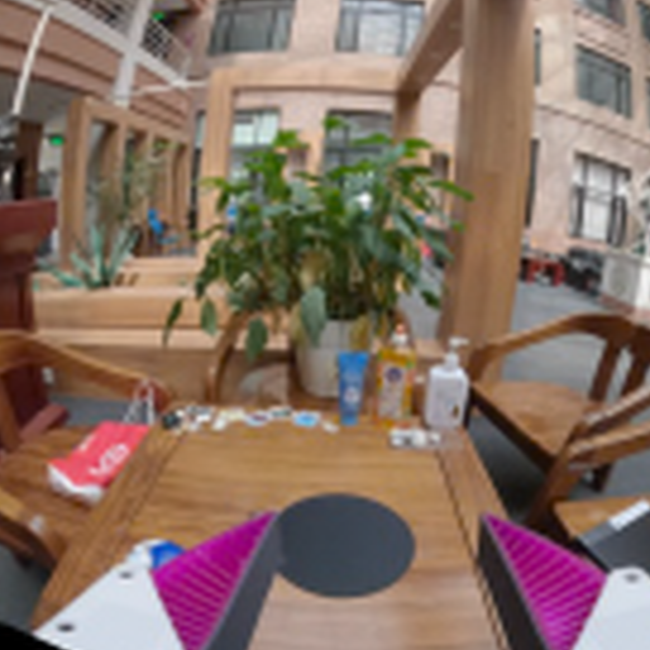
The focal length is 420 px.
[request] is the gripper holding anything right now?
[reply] no, nothing
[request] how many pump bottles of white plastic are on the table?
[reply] just one
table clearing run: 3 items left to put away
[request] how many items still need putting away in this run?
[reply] 3 items
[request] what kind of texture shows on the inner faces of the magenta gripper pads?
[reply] They have a row of parallel ridges.
[request] What is the depth value of the leafy potted plant at (x=332, y=241)?
[reply] 4.4 feet.
